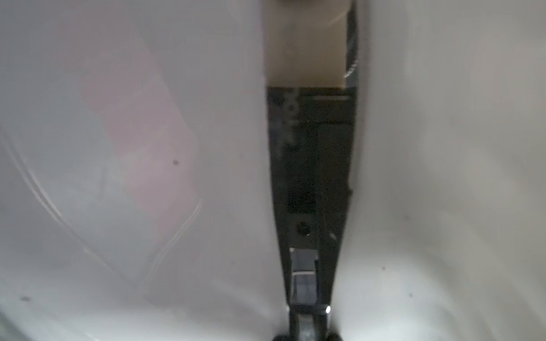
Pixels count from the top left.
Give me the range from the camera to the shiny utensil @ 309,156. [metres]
Roughly 0.054 metres.
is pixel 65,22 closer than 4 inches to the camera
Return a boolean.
True
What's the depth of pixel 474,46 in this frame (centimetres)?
Roughly 4.3 centimetres.
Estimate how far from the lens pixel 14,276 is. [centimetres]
Roughly 7.4 centimetres.
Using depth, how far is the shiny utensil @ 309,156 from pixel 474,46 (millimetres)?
Roughly 30 millimetres.
